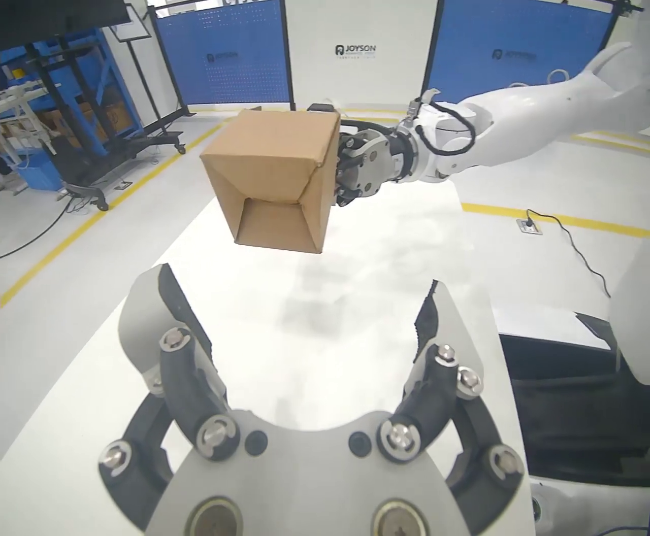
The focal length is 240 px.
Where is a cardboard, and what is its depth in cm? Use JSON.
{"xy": [271, 164], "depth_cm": 14.9}
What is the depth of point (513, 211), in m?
1.486
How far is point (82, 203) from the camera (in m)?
1.825
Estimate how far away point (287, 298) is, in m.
0.400
